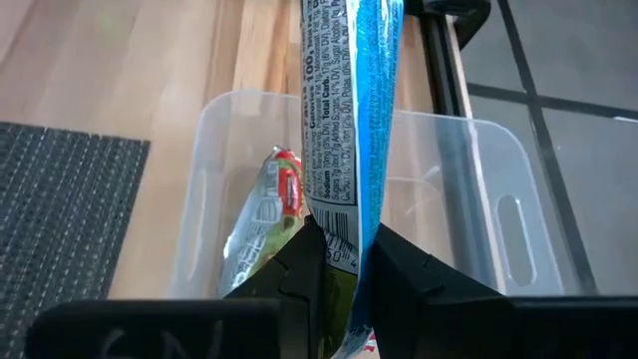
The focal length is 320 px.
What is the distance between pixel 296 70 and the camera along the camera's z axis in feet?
0.962

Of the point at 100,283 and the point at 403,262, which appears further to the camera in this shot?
the point at 100,283

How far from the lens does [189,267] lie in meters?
0.214

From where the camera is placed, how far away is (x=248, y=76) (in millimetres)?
280

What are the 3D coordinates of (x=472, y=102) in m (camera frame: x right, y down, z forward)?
(0.736, -0.366, 1.542)

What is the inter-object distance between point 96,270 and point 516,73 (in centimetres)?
199.5

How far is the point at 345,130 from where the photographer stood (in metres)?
0.081

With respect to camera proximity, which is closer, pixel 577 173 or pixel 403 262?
pixel 403 262

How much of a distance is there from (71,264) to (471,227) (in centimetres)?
28.1

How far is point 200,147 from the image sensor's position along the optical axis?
0.566 feet

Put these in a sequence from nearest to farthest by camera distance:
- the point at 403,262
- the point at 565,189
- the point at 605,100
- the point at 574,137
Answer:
the point at 403,262, the point at 565,189, the point at 574,137, the point at 605,100

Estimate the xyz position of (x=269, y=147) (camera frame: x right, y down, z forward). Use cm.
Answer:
(-3.8, -2.5, 25.9)

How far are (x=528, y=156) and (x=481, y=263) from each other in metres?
1.514

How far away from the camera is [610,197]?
149.4cm

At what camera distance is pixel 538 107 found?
1.624m

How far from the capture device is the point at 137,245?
0.213 m

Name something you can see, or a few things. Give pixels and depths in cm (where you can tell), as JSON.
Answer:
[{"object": "clear tub", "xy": [454, 189]}, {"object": "blue granola bar", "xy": [351, 120], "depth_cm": 8.0}]

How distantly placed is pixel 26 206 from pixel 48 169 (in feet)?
0.091
